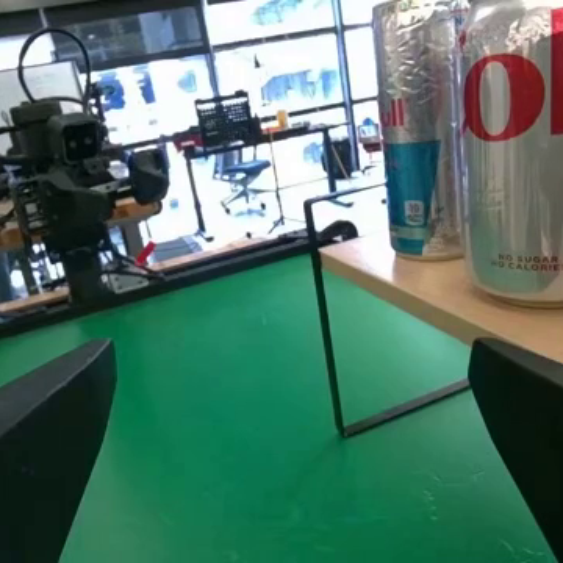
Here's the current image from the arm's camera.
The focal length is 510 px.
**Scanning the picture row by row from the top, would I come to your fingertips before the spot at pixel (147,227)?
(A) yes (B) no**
B

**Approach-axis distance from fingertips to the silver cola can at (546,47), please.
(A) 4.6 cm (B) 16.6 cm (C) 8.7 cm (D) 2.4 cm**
C

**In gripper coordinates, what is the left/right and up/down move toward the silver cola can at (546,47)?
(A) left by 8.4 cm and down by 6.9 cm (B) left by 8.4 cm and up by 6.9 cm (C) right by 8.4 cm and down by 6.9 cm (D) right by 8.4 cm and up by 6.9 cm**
D

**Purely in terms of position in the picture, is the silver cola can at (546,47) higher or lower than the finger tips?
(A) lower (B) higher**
B

